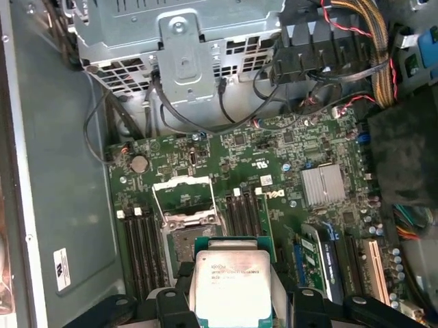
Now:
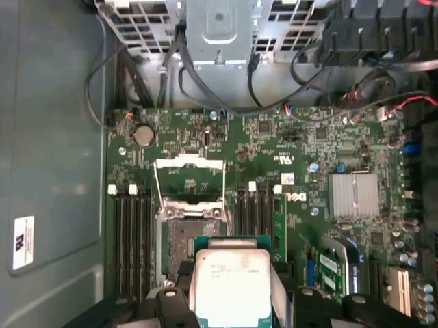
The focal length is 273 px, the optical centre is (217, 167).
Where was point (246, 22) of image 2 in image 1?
[207, 63]
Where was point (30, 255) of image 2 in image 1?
[68, 278]
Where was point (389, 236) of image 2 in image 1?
[358, 214]
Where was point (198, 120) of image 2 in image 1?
[183, 143]
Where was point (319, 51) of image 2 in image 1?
[271, 73]
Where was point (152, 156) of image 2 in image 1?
[149, 180]
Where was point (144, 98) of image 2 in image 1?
[133, 130]
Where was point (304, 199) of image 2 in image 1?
[282, 194]
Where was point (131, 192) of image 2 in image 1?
[136, 213]
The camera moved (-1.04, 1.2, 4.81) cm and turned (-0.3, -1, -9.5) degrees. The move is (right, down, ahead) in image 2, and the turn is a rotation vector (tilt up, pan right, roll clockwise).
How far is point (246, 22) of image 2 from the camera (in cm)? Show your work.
In image 1: (207, 63)
Lens distortion: small
Corrected for the turn = (207, 63) rotated by (0.3, 1, 9.5) degrees = (229, 62)
Parallax in y = 62 - 22 = 40 px
Pixels from centre = 62 - 167 = -105 px
Depth = (focal length * move down - pixels from centre * move ahead) / parallax = (273 * 1.2 - (-105) * 4.81) / 40 = (327.6 - (-505.05)) / 40 = 832.65 / 40 = 20.8 cm
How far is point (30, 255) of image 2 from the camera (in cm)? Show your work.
In image 1: (68, 278)
Lens distortion: small
Corrected for the turn = (68, 278) rotated by (0.3, 1, 9.5) degrees = (58, 250)
Parallax in x = 58 - 30 = 28 px
Pixels from centre = 58 - 217 = -159 px
Depth = (focal length * move right - pixels from centre * move ahead) / parallax = (273 * (-1.04) - (-159) * 4.81) / 28 = (-283.92 - (-764.79)) / 28 = 480.87 / 28 = 17.2 cm
